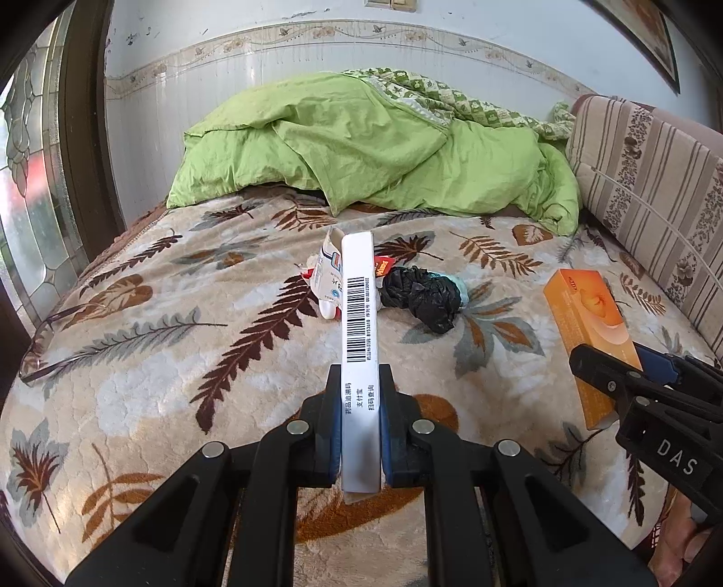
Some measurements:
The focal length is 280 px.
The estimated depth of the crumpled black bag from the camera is 25.3 cm.
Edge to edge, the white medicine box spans 1.4 cm.
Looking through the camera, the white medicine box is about 11.0 cm away.
